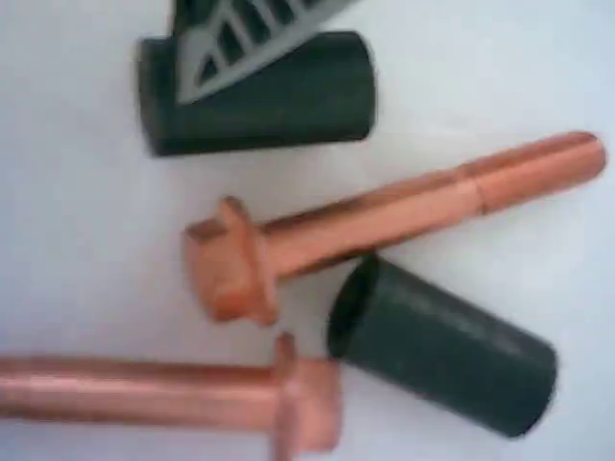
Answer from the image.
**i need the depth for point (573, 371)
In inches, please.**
6.5in

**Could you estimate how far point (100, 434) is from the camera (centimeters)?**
17.9cm

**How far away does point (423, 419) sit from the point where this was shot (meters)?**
0.169m

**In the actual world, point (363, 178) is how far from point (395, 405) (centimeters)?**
9.0cm

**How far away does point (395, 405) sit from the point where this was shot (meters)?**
0.171m

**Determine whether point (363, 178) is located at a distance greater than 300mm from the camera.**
Nope

